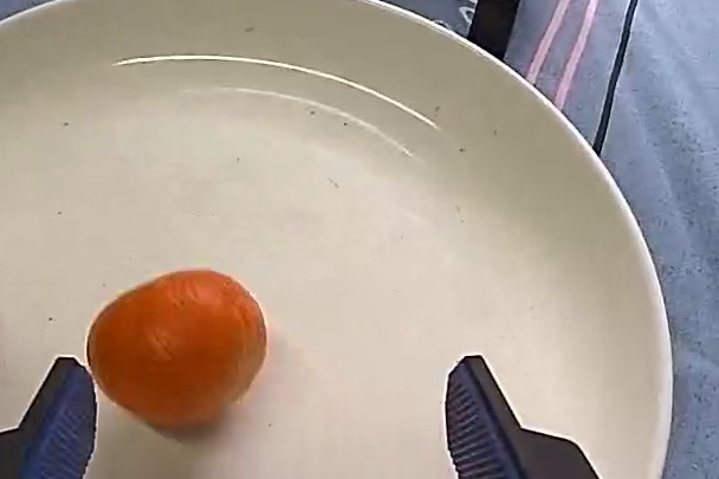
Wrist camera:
### the pebbled orange at (173, 350), width
In centimeters, please. Roughly is fine. Write numbers in words.
four centimetres

